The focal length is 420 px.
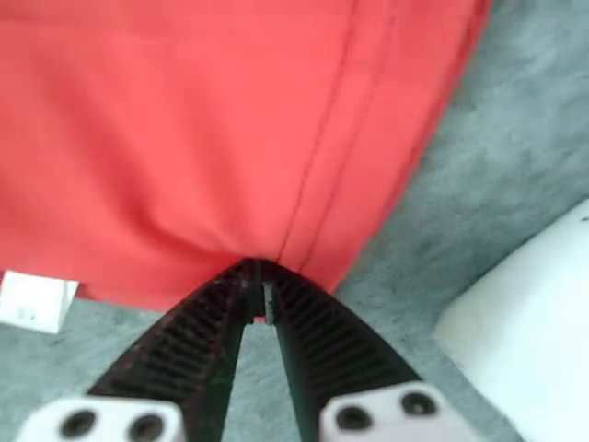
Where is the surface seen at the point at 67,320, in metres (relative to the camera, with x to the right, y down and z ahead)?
(-0.073, 0.035, 0.139)

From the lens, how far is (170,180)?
114 mm

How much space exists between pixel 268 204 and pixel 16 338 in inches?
4.00

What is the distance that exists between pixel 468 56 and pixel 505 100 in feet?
0.048

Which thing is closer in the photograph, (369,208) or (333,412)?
(333,412)

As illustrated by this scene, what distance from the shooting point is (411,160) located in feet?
0.357

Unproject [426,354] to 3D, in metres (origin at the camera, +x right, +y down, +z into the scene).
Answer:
(0.045, 0.046, 0.138)

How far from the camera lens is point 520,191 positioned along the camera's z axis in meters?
0.112

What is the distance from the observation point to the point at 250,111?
0.106m

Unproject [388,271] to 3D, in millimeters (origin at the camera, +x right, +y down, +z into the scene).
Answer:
(30, 17, 124)

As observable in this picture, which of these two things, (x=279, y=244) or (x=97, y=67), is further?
(x=279, y=244)

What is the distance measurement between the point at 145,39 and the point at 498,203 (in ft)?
0.326

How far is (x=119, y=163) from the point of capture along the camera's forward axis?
112 mm

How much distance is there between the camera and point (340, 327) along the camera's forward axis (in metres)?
0.100

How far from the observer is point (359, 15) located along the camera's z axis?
95 mm

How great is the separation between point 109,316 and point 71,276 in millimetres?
18

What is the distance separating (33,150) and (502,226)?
0.128m

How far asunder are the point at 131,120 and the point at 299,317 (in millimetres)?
66

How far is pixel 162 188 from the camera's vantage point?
115 millimetres

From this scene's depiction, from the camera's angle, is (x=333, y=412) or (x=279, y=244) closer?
(x=333, y=412)

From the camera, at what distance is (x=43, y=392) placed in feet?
0.506
